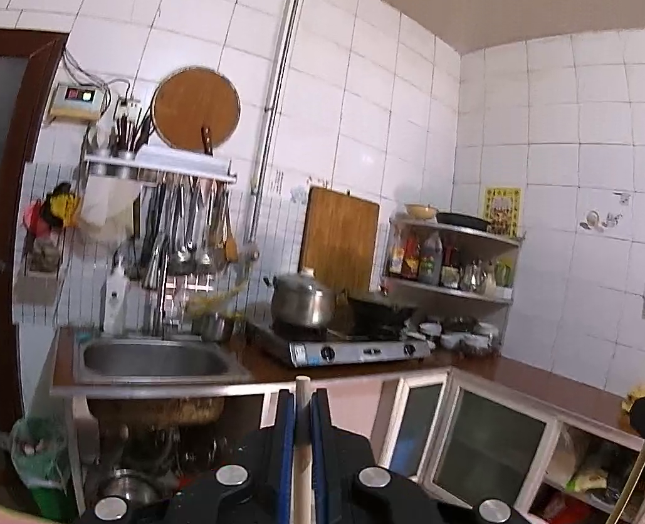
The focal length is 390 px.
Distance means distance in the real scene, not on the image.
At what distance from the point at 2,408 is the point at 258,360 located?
107.8cm

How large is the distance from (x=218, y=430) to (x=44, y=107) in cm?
139.0

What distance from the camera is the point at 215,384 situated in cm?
98.1

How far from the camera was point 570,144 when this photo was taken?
1.75 metres

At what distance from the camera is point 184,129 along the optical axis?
1.39 meters

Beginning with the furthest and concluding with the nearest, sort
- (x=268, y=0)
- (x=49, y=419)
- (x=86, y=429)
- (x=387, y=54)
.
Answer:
(x=387, y=54), (x=268, y=0), (x=86, y=429), (x=49, y=419)

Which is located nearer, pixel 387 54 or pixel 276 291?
pixel 276 291

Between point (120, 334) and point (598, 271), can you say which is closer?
point (120, 334)

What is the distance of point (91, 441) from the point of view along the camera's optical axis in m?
1.24

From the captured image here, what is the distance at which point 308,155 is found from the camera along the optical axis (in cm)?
175.1

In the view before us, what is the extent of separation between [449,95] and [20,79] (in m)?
2.39

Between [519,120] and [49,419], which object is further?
[519,120]

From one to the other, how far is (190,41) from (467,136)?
1764 mm

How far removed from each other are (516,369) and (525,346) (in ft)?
0.77

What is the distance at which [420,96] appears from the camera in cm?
217.0

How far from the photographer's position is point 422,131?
219.6 centimetres

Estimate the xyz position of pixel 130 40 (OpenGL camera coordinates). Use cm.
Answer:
(-73.7, 90.9, -122.1)

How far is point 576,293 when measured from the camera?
5.489 feet

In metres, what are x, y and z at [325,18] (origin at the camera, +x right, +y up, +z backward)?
(0.030, 1.271, -1.729)

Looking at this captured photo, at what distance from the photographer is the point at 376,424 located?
1446 millimetres

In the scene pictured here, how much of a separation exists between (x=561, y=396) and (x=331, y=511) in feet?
5.54

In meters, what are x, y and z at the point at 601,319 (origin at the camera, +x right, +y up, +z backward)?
(1.383, -0.235, -1.537)

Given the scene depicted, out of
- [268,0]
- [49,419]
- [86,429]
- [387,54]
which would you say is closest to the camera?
[49,419]
